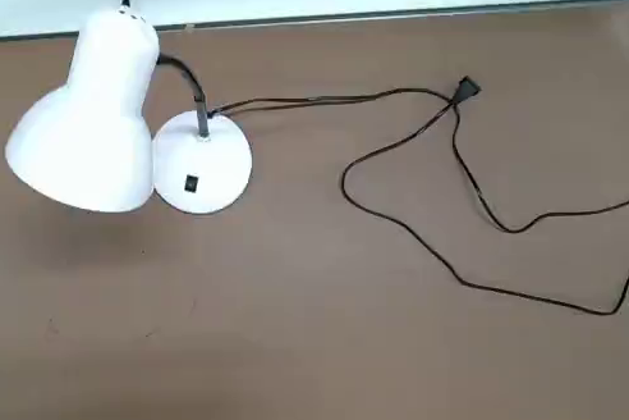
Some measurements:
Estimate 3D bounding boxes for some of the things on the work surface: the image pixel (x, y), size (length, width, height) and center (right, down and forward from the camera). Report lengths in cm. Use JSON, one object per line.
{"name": "white desk lamp", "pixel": [86, 144], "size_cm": [20.1, 12.7, 35.9], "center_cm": [-14.5, -6.6, 49.2]}

